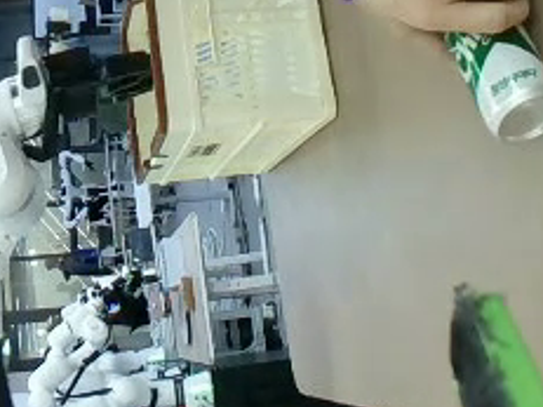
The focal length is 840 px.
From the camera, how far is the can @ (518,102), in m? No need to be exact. Depth: 0.51m.
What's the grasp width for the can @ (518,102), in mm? It measures about 47mm.
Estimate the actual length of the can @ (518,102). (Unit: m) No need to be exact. My estimate is 0.07m.
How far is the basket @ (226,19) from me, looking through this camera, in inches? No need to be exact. It's roughly 38in from the lens.
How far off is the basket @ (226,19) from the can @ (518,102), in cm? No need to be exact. About 50cm, straight-line.
